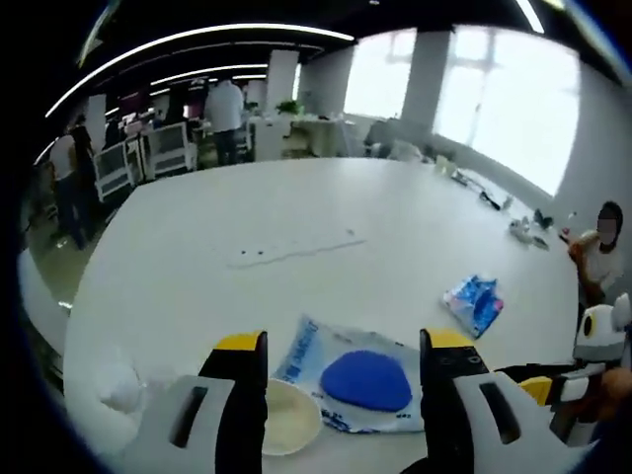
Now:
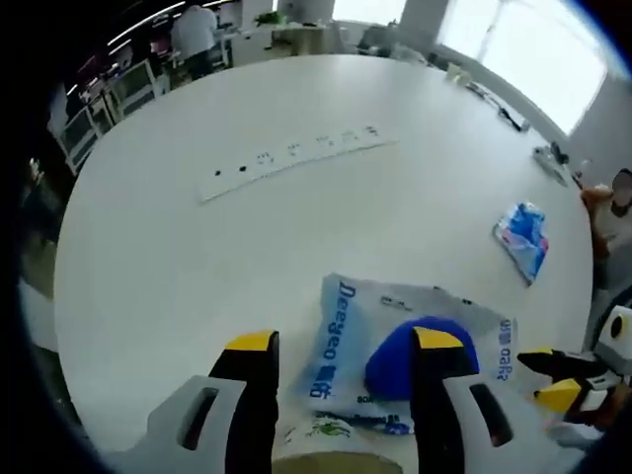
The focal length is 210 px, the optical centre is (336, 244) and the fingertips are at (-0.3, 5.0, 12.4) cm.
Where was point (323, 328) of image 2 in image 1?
[291, 350]
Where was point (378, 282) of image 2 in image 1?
[334, 325]
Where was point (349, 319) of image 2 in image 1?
[311, 346]
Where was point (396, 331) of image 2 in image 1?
[342, 357]
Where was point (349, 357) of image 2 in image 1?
[307, 373]
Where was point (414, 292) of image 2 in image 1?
[358, 334]
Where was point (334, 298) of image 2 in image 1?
[303, 331]
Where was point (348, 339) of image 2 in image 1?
[308, 359]
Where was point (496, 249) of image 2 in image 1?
[441, 312]
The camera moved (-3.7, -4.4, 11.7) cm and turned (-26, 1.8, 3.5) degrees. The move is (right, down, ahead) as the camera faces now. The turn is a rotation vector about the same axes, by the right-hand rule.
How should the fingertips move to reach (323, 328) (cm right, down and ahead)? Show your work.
In image 1: (291, 350)
Lens distortion: too large to triangulate
Depth: about 13.3 cm
Right of the camera: about -0.9 cm
Down from the camera: about 5.7 cm
From the fingertips = (right, down, depth) - fingertips = (-0.9, 5.7, 13.3) - (-0.3, 5.0, 12.4) = (-0.6, 0.7, 0.9) cm
If I closed now, would that point be between the fingertips? maybe
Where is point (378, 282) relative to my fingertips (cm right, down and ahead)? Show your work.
In image 1: (334, 325)
Lens distortion: too large to triangulate
Depth: about 16.4 cm
Right of the camera: about 3.4 cm
Down from the camera: about 3.1 cm
From the fingertips = (right, down, depth) - fingertips = (3.4, 3.1, 16.4) - (-0.3, 5.0, 12.4) = (3.7, -1.9, 4.0) cm
If I closed now, would that point be between the fingertips? no
